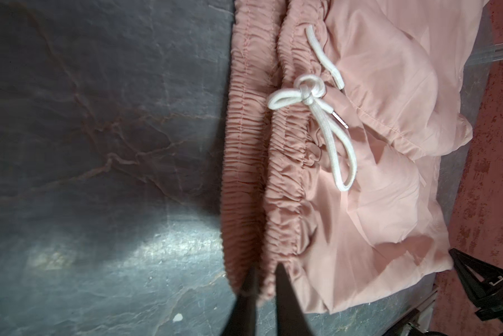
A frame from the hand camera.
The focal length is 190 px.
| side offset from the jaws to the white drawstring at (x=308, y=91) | 3 centimeters right. |
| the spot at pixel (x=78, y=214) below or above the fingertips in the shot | Above. |
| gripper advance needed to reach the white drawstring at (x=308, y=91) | 7 centimeters. |
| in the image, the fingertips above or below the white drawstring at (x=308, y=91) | Below. |
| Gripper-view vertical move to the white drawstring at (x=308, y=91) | Up. |
